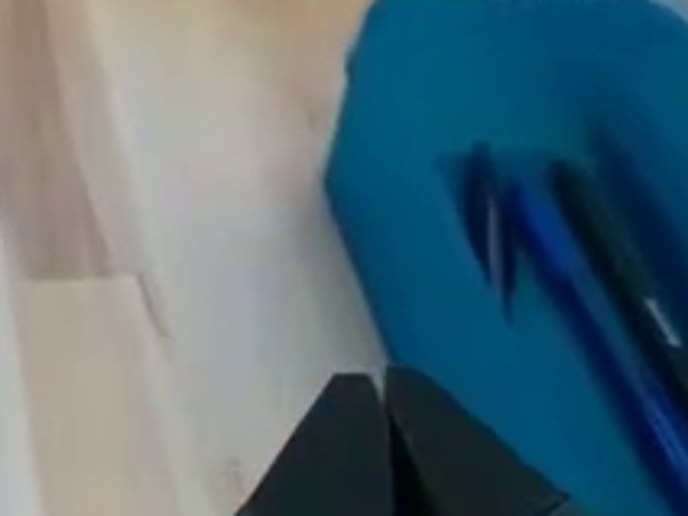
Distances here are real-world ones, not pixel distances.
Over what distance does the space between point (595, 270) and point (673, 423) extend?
0.061 meters

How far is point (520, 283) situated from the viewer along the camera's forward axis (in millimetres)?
362

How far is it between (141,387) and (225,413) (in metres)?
0.025

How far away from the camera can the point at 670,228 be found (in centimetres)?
37.5

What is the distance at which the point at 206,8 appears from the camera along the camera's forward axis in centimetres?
39.1

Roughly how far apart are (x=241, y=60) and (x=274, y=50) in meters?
0.015

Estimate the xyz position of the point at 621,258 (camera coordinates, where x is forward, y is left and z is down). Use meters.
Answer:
(0.375, -0.095, 0.000)

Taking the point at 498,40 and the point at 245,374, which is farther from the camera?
the point at 498,40

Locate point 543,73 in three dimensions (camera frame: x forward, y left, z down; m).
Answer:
(0.381, -0.070, -0.066)

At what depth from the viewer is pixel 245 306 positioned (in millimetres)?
319

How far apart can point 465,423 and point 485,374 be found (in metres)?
0.179

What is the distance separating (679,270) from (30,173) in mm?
220

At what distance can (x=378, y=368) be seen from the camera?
322 millimetres

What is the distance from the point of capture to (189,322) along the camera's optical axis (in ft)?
1.015

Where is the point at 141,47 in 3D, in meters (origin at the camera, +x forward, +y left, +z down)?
(0.368, 0.073, -0.075)

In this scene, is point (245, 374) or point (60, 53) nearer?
point (245, 374)

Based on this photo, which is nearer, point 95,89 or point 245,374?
point 245,374

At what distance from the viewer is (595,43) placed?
37.6 cm

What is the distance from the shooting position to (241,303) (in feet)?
1.048

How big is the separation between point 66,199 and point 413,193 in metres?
0.108

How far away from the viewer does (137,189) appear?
1.085 ft
